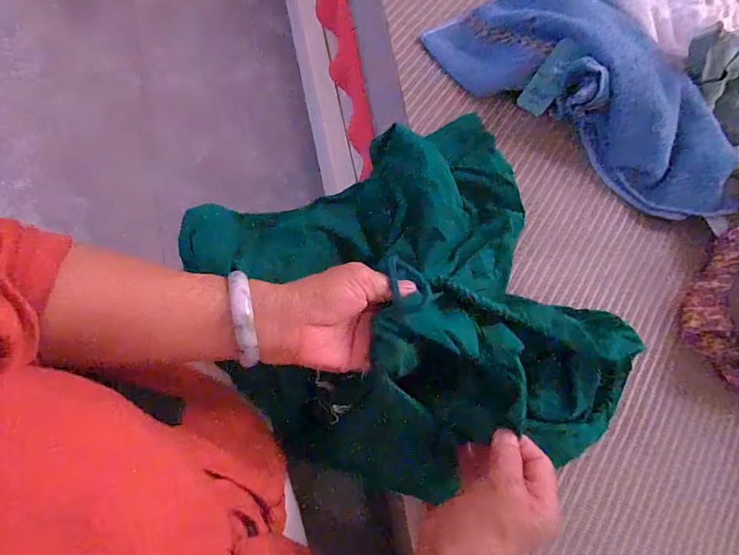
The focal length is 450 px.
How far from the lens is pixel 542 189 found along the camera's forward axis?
49.1cm

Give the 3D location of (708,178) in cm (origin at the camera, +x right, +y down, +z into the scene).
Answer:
(35.8, -10.4, 47.1)

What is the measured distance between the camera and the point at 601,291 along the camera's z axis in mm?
475

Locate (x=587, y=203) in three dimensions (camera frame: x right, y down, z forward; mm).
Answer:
(241, -81, 493)

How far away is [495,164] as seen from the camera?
458 mm

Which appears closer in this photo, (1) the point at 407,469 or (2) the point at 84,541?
(2) the point at 84,541

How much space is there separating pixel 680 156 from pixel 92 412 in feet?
1.830

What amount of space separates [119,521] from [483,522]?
8.23 inches

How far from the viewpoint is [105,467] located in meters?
0.206

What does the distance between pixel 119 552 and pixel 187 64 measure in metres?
1.034

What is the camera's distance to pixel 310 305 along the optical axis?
1.036 ft

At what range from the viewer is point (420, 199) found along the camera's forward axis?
432 mm

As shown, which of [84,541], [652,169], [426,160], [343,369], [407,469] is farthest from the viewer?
[652,169]

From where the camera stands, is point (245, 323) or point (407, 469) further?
point (407, 469)

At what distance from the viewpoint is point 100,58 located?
3.144 ft

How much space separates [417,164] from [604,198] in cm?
22.6

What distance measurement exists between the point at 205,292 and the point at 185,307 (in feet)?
0.053

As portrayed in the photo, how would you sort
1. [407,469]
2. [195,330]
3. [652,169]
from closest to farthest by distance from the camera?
[195,330]
[407,469]
[652,169]

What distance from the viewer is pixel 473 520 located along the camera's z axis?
0.291 metres

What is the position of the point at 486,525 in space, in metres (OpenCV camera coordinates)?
(0.074, 0.157, 0.283)

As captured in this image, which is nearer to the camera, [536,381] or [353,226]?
[536,381]

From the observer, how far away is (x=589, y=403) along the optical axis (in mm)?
411

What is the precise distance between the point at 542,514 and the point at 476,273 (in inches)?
8.21
